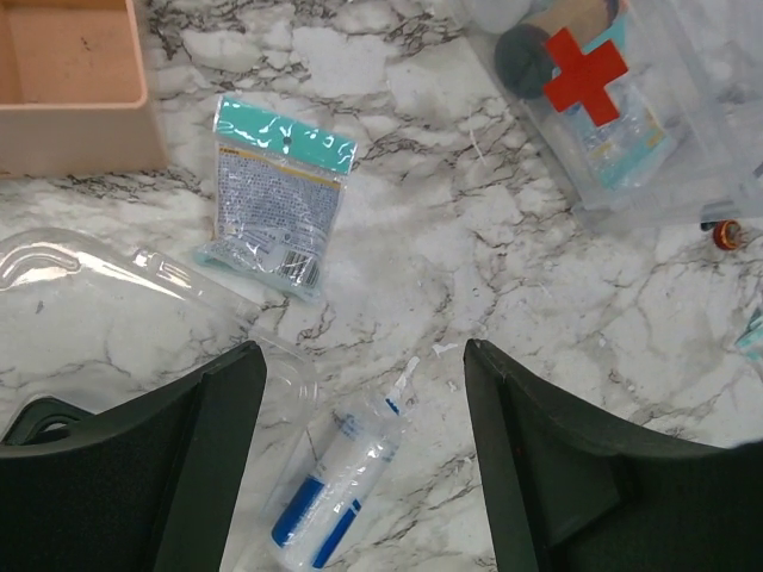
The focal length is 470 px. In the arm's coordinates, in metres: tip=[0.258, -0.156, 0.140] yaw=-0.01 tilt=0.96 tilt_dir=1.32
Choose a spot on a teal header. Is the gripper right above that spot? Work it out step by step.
Teal header: at (250, 125)
Where the gripper would land: (300, 334)
Gap right in the image ~ -0.029 m
Gap up in the image ~ 0.110 m
Image right, in the arm's axes = (cos(yaw), sin(yaw)) = (cos(-0.01), sin(-0.01)) = (1.000, -0.010)
Image up, in the arm's axes = (-sin(yaw), cos(yaw)) = (0.010, 1.000)
Move = gap right * image right + gap up * image up = -0.029 * (1.000, -0.010) + 0.110 * (0.010, 1.000) = (-0.028, 0.110) m
Goal = tip + move = (0.258, -0.156) + (-0.028, 0.110) = (0.230, -0.046) m
Distance to move = sqrt((-0.028)**2 + 0.110**2) = 0.114 m
Lined up (within 0.02 m)? 0.114 >= 0.02, so no
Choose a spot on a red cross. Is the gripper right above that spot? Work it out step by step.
Red cross: at (584, 78)
Where the gripper would land: (300, 334)
Gap right in the image ~ 0.144 m
Gap up in the image ~ 0.139 m
Image right, in the arm's axes = (cos(yaw), sin(yaw)) = (cos(-0.01), sin(-0.01)) = (1.000, -0.010)
Image up, in the arm's axes = (-sin(yaw), cos(yaw)) = (0.010, 1.000)
Move = gap right * image right + gap up * image up = 0.144 * (1.000, -0.010) + 0.139 * (0.010, 1.000) = (0.145, 0.138) m
Goal = tip + move = (0.258, -0.156) + (0.145, 0.138) = (0.403, -0.018) m
Distance to move = sqrt(0.145**2 + 0.138**2) = 0.200 m
Lined up (within 0.02 m)? 0.200 >= 0.02, so no
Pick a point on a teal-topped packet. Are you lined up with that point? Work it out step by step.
Teal-topped packet: at (284, 167)
Where the gripper would land: (300, 334)
Gap right in the image ~ -0.012 m
Gap up in the image ~ 0.090 m
Image right, in the arm's axes = (cos(yaw), sin(yaw)) = (cos(-0.01), sin(-0.01)) = (1.000, -0.010)
Image up, in the arm's axes = (-sin(yaw), cos(yaw)) = (0.010, 1.000)
Move = gap right * image right + gap up * image up = -0.012 * (1.000, -0.010) + 0.090 * (0.010, 1.000) = (-0.011, 0.090) m
Goal = tip + move = (0.258, -0.156) + (-0.011, 0.090) = (0.247, -0.066) m
Distance to move = sqrt((-0.011)**2 + 0.090**2) = 0.091 m
Lined up (within 0.02 m)? 0.091 >= 0.02, so no
